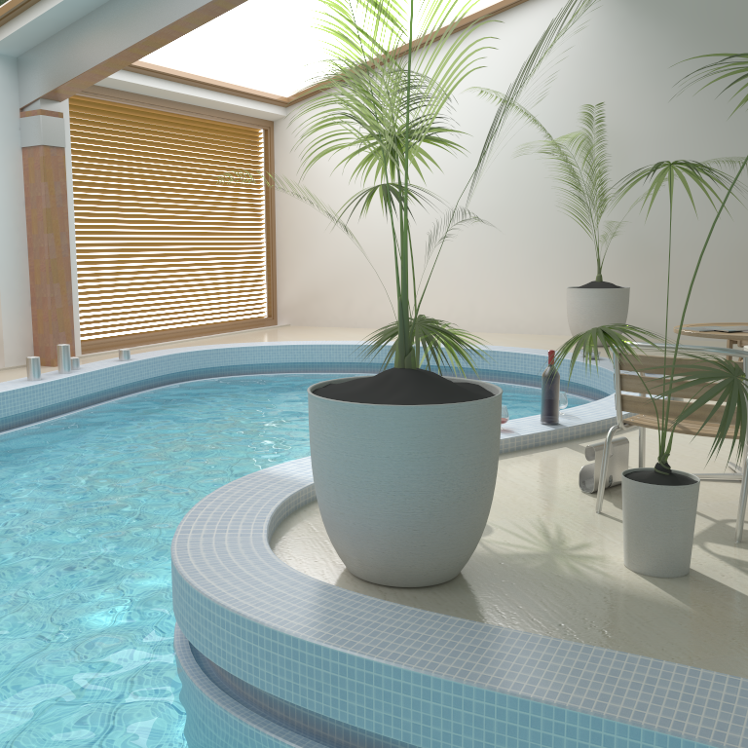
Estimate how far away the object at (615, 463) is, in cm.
401.1
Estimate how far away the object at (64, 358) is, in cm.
770.4
